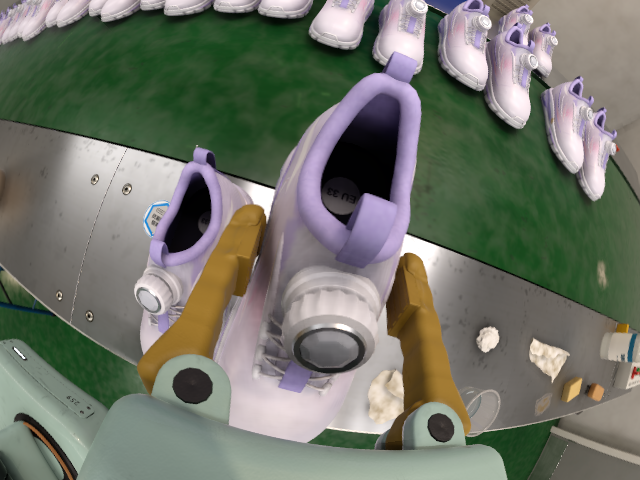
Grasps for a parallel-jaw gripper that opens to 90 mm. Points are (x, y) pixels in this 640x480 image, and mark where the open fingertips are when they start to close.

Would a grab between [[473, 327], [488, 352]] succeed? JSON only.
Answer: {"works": true}

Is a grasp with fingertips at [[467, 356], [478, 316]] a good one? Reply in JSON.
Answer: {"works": false, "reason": "slips"}

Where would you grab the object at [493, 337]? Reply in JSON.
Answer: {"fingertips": [[478, 358], [488, 318]]}

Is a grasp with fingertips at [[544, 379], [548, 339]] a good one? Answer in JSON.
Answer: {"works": true}

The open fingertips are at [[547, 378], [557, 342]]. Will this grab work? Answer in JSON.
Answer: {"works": true}

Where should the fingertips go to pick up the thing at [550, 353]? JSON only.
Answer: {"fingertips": [[538, 374], [547, 341]]}

